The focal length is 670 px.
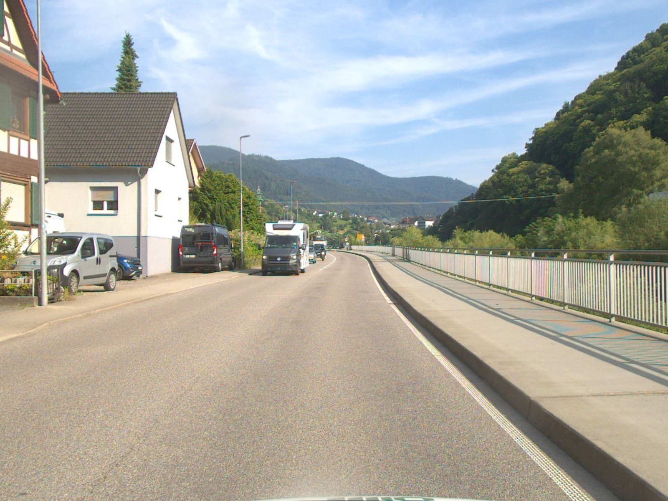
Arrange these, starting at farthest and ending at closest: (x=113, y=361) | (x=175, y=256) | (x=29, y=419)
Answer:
(x=175, y=256) → (x=113, y=361) → (x=29, y=419)

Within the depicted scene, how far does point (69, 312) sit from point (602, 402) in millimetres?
11738

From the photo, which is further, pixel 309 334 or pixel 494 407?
pixel 309 334

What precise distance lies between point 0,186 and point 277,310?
8.79m

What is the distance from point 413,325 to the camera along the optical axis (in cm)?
1358

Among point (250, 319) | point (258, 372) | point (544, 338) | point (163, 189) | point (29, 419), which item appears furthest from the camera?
point (163, 189)

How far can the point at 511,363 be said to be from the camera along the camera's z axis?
8.01 metres

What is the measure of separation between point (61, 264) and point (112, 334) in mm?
7322

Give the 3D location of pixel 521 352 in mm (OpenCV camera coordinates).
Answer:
(2428, 1261, 8704)

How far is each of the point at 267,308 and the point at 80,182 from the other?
61.4ft

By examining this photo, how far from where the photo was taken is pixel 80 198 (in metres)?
32.1

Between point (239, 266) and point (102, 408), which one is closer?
point (102, 408)

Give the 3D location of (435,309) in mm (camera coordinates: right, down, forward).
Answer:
(2269, 1265, 14985)

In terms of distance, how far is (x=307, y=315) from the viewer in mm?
15443

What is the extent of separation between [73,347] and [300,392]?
4821 mm

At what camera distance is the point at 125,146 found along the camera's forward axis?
32.8 metres

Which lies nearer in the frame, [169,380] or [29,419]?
[29,419]

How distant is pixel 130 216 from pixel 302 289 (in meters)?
12.0

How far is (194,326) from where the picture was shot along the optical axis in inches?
515

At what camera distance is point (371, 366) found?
8.90 m

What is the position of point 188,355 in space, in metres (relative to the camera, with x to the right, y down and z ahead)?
(-2.07, 1.42, 9.63)

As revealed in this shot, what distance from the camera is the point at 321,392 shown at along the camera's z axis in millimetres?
7304

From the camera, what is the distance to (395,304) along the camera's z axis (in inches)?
733
